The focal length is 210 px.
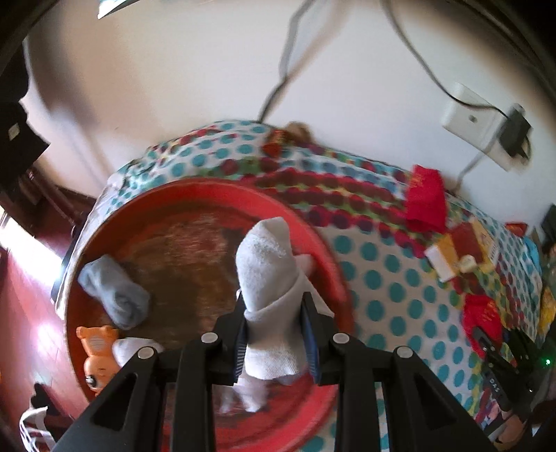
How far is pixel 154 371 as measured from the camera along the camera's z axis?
0.056 metres

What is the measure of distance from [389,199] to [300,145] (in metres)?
0.169

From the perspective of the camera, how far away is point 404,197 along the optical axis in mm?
284

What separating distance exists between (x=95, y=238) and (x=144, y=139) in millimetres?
377

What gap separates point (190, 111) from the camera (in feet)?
1.141

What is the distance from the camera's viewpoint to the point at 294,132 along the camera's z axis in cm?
32.8

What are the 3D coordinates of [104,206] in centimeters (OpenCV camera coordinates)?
(-48.4, -9.5, 46.1)

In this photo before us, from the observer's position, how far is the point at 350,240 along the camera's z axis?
0.814ft

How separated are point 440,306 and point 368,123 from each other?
285mm

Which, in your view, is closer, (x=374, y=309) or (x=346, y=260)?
(x=374, y=309)

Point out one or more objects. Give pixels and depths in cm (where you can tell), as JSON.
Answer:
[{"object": "orange toy", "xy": [97, 355]}, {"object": "grey rolled sock", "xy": [115, 292], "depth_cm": 15.8}, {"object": "round red tray", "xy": [146, 209], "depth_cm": 24.1}, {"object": "rolled white sock", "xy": [268, 271], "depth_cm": 9.7}]

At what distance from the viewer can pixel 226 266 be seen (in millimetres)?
230

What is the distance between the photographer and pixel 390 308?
206mm

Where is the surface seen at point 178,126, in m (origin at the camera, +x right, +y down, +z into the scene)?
(-0.210, -0.250, 0.387)

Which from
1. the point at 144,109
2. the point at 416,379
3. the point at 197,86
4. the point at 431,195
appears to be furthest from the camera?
the point at 144,109

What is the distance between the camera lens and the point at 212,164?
28.0cm

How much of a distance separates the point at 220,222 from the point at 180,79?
0.972 feet
